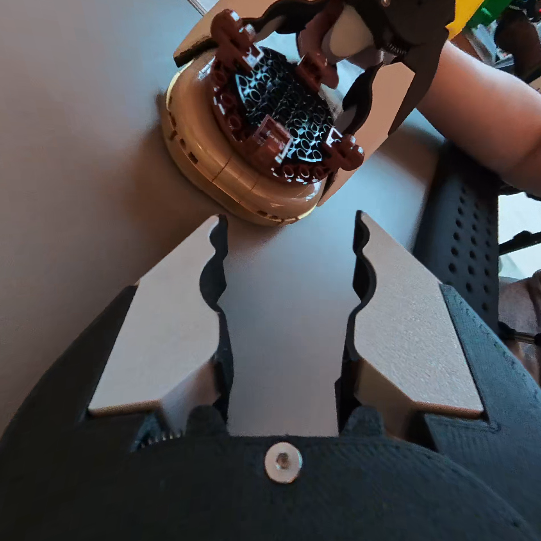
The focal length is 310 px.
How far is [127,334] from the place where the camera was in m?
0.081

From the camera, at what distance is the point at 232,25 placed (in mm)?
128

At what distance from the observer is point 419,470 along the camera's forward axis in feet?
0.166

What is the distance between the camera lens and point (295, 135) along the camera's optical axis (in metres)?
0.153

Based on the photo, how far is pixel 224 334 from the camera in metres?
0.080

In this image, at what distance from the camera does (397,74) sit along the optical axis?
0.179 meters

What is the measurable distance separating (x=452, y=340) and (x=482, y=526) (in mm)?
37

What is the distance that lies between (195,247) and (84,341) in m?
0.043

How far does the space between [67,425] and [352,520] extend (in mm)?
53

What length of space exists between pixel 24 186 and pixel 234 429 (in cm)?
12.5

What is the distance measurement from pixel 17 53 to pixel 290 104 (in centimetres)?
12.0

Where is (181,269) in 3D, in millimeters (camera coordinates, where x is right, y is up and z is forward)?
(-27, 1, 101)

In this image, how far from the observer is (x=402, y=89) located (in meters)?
0.182

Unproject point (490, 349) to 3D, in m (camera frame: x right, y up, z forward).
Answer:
(0.051, -0.018, 0.071)

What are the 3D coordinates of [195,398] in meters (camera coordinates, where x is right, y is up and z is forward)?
(-0.016, -0.027, 0.073)

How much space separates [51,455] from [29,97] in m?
0.140

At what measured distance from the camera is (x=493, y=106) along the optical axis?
12.07 inches

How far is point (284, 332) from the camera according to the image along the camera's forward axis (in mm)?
166
